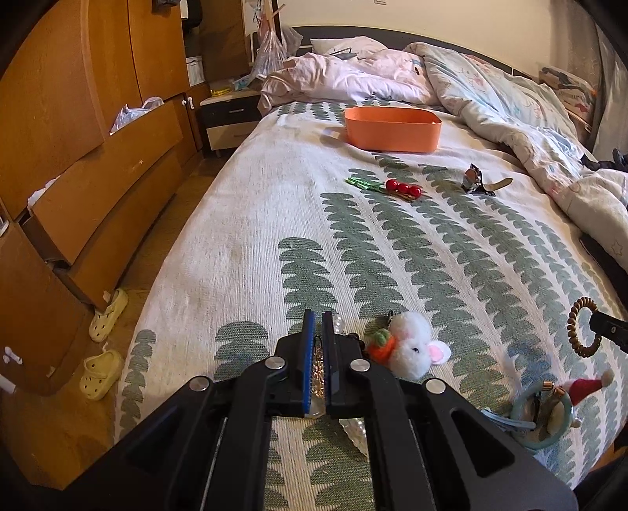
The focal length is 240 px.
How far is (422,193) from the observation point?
1.098ft

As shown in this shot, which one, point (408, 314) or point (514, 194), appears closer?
point (408, 314)

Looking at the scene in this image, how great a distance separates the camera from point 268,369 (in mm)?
74

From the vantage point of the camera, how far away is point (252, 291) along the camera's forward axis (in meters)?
0.213

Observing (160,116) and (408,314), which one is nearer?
(408,314)

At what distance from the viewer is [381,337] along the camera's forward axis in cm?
15.4

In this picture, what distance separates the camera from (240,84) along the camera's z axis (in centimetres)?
124.0

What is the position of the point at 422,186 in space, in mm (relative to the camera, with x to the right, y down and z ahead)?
(169, -111, 348)

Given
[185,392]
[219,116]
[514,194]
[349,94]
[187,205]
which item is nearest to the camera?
[185,392]

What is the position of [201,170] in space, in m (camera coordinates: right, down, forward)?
(-0.730, -0.552, 1.371)

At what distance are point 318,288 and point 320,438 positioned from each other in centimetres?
12.9

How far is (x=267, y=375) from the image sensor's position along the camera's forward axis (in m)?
0.071

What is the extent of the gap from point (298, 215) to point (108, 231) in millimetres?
748

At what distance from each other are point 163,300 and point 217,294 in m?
0.078

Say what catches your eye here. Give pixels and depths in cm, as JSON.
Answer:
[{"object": "leaf-patterned bedspread", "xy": [243, 219], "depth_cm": 28.7}]

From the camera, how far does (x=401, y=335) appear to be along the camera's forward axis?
0.156 m

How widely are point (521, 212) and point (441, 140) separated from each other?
305 mm

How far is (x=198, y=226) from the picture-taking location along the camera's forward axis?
0.991ft
